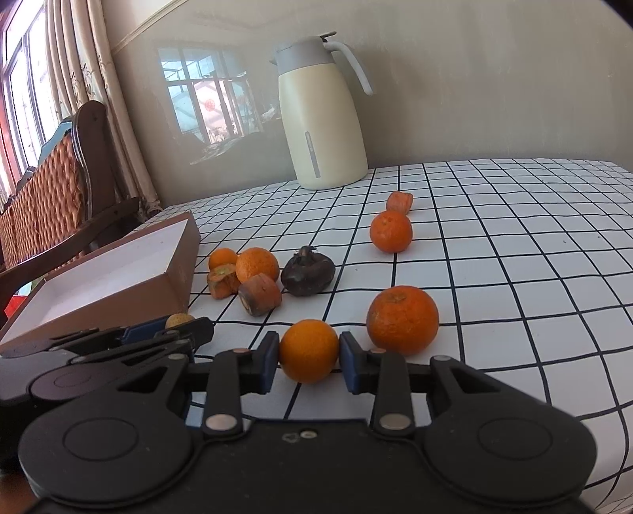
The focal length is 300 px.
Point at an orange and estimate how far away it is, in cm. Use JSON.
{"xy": [309, 351], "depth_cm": 12.4}
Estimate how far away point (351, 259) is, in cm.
27.0
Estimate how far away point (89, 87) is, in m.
0.568
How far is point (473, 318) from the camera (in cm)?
17.0
